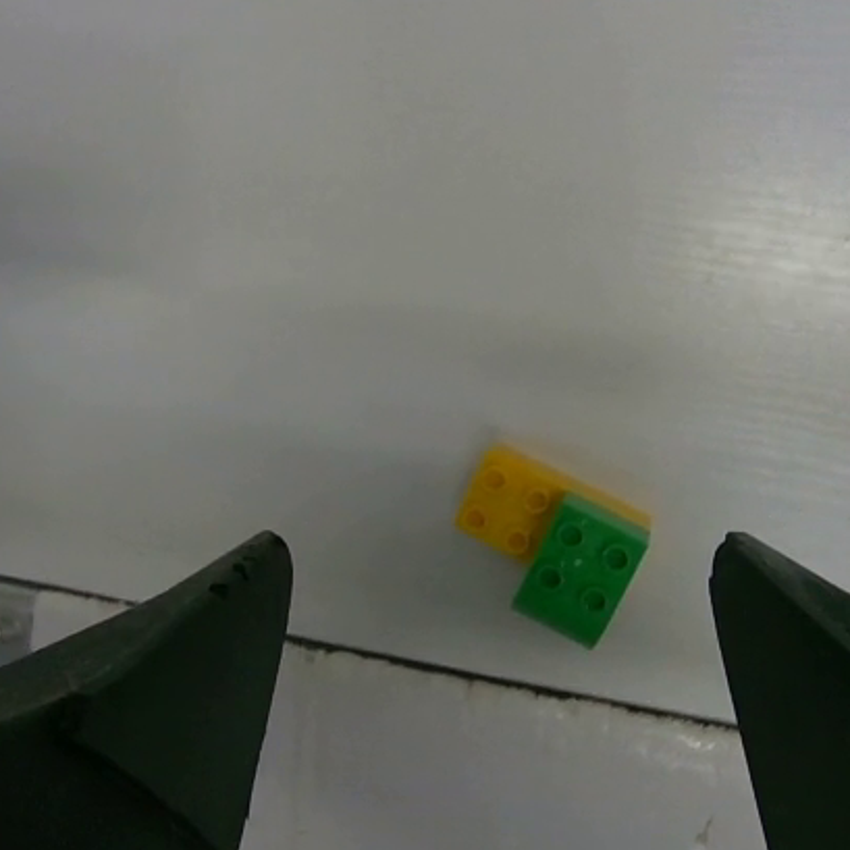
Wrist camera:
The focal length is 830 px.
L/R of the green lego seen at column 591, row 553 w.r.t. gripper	right
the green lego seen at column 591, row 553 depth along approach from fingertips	6.3 cm
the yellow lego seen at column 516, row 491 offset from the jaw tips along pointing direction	8.8 cm
